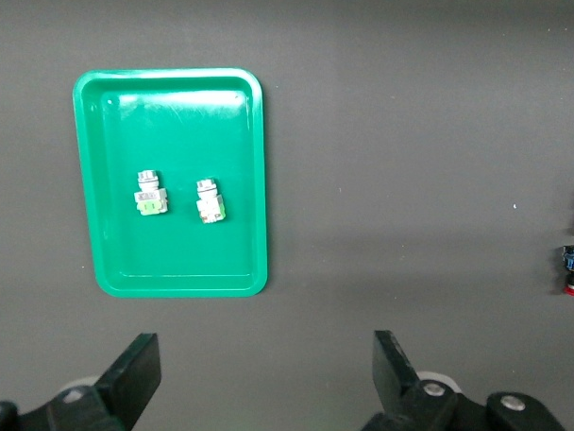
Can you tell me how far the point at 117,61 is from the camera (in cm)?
52.6

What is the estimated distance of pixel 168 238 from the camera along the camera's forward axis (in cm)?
57.5

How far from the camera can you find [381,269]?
57.7cm

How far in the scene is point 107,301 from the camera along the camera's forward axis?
23.60 inches

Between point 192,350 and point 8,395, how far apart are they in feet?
1.121

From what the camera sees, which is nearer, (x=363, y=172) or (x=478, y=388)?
(x=363, y=172)

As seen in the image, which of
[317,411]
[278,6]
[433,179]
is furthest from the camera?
[317,411]

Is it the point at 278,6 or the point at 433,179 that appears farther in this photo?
the point at 433,179

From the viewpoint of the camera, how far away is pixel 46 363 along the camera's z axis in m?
0.626

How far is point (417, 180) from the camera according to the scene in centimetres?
54.8

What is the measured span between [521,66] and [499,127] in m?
0.087

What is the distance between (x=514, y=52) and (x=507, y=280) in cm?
34.1

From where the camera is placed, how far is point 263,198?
1.738 ft

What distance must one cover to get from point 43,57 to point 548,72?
2.370ft

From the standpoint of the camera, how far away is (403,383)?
0.113 meters

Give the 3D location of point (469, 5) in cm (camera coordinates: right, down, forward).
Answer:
(25.2, -29.0, 50.0)

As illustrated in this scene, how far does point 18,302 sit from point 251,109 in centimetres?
50.1

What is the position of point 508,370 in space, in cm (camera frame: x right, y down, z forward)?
(37.4, 26.1, 60.7)

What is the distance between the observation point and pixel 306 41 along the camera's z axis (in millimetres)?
514

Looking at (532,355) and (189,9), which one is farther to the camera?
(532,355)

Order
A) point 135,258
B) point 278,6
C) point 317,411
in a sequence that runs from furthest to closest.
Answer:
point 317,411, point 135,258, point 278,6

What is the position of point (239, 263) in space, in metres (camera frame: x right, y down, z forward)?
(-0.075, 0.075, 0.579)

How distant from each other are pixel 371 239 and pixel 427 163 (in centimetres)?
14.0
